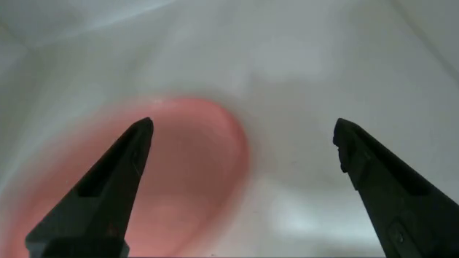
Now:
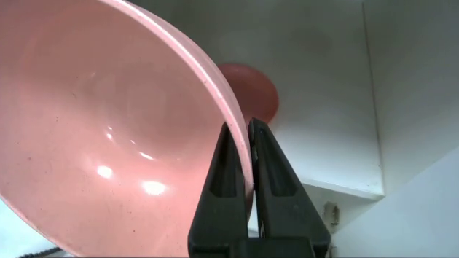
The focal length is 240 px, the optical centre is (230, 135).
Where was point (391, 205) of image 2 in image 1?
out of view
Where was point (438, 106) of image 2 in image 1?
out of view
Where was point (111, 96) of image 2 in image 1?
out of view
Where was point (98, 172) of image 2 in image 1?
out of view
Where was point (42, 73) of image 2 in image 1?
out of view
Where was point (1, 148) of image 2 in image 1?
out of view
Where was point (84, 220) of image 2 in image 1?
out of view
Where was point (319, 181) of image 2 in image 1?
out of view
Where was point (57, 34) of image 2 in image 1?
out of view
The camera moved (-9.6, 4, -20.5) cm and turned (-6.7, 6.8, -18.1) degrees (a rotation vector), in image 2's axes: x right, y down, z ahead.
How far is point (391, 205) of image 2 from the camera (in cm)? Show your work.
In image 1: out of view, so can't triangulate
Depth by eye ≈ 26.9 cm
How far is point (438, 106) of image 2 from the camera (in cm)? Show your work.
In image 1: out of view, so can't triangulate
Depth by eye ≈ 22.1 cm
